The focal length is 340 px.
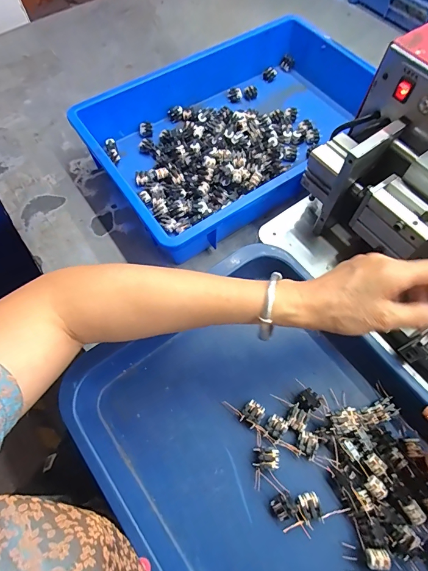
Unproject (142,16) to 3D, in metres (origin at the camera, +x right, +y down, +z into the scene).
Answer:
(-0.146, -0.554, 0.709)

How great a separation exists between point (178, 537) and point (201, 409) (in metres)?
0.112

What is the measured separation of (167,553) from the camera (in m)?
0.295

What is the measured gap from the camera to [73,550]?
7.90 inches

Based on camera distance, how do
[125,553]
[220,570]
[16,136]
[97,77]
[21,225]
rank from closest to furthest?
[125,553], [220,570], [21,225], [16,136], [97,77]

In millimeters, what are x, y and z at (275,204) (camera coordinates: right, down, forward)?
(87, -116, 490)

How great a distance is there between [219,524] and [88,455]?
0.137 meters

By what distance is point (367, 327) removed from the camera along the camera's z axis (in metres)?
0.273

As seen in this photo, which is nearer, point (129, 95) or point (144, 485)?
point (144, 485)

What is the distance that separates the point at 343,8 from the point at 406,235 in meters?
0.660

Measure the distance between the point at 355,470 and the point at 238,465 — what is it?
0.365 feet

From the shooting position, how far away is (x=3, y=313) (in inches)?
9.91

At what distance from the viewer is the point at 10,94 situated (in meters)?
0.641

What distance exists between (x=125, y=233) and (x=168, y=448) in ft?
0.972

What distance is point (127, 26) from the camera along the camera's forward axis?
2.281ft

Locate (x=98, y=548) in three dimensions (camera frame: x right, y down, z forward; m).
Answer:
(-0.072, 0.164, 0.214)

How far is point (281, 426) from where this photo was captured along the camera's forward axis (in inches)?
13.40

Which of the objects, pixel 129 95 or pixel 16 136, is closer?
pixel 129 95

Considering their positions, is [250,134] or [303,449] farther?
[250,134]

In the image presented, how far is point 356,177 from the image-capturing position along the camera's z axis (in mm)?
361

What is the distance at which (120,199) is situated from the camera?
523 millimetres

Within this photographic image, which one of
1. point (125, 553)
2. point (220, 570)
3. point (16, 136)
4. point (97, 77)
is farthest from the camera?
point (97, 77)

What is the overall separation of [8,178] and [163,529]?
53.6 cm
